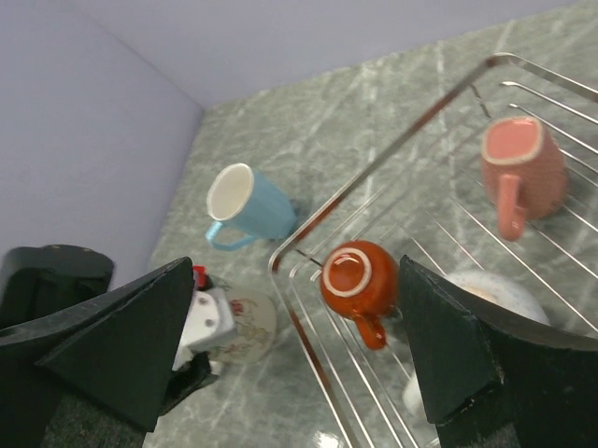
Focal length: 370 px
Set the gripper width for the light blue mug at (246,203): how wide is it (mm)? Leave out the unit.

107

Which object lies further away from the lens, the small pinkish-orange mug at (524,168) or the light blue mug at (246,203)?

light blue mug

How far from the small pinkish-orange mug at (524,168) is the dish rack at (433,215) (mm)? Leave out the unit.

151

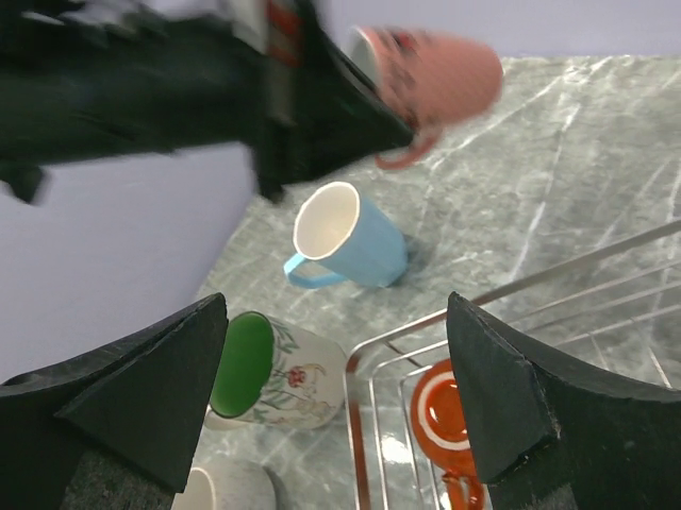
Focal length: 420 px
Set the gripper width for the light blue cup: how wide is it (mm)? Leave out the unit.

110

